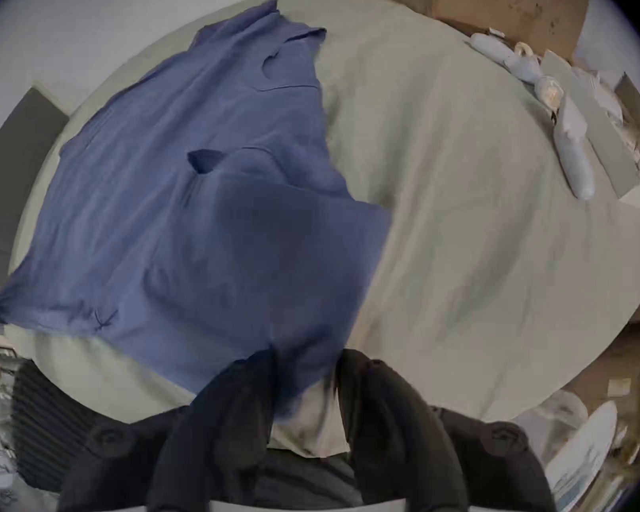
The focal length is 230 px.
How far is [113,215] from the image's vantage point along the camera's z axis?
5.25 inches

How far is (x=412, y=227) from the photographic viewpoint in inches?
4.51

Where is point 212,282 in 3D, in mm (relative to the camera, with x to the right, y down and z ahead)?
(-60, 15, 117)

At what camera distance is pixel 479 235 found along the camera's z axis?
0.350 ft

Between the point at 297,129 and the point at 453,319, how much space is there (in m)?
0.14

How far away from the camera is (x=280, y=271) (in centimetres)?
11.3

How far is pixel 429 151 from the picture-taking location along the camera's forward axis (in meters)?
0.12

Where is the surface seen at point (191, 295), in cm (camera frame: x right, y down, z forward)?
(-7.5, 2.3, 11.7)

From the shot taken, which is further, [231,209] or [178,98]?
[178,98]

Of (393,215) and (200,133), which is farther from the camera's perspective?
(200,133)

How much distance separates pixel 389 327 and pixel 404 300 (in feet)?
0.05

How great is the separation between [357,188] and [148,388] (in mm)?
208

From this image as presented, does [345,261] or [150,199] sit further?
[150,199]

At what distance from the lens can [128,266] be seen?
129 mm

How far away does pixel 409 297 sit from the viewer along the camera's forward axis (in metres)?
0.11

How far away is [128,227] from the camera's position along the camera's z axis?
0.13m

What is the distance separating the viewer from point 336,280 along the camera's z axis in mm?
111

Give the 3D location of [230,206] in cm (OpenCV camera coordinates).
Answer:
(-5.0, -2.8, 11.8)

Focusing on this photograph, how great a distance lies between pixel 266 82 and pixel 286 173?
0.10m

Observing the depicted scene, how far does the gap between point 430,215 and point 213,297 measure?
0.13m

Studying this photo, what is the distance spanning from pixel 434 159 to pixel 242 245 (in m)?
0.12
